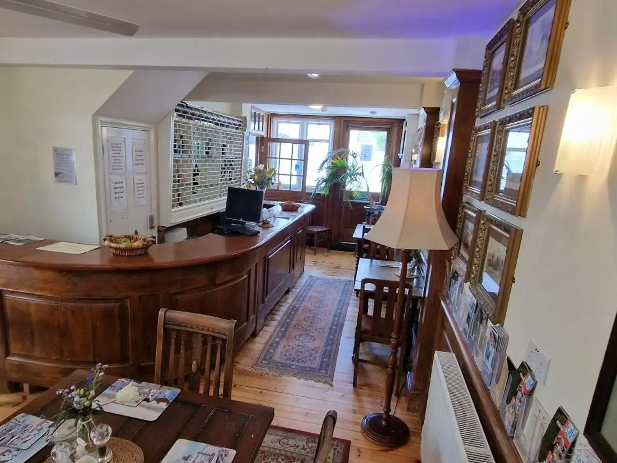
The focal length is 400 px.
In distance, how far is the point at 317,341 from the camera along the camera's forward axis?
3723 mm

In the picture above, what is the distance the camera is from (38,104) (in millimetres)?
3604

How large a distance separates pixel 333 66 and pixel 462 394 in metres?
2.23

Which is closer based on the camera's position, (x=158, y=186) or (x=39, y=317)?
(x=39, y=317)

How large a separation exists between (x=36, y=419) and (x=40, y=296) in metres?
1.36

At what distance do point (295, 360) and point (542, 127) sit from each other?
258 cm

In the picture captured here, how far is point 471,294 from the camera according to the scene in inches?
75.2

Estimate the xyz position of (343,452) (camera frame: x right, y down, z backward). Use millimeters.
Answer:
(209, 1330, -2280)

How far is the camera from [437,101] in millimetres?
4157

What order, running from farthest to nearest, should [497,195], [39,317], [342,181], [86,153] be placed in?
[342,181], [86,153], [39,317], [497,195]

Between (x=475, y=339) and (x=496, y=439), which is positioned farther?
(x=475, y=339)

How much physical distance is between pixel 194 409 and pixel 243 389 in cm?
144

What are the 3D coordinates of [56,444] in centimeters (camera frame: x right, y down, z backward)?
(-77, 66, -115)

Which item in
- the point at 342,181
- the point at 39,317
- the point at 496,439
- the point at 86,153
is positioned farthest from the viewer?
the point at 342,181

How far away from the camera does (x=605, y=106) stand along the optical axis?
995 millimetres

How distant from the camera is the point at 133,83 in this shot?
11.6ft

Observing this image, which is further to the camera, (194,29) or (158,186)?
(158,186)

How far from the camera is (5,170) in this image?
3.72 metres

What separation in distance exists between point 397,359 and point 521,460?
4.30 ft

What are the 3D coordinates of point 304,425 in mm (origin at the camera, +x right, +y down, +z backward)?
(-31, 1282, -2511)

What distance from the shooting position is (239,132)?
6.75 m

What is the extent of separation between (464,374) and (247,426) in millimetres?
1034

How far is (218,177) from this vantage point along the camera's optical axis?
618 centimetres
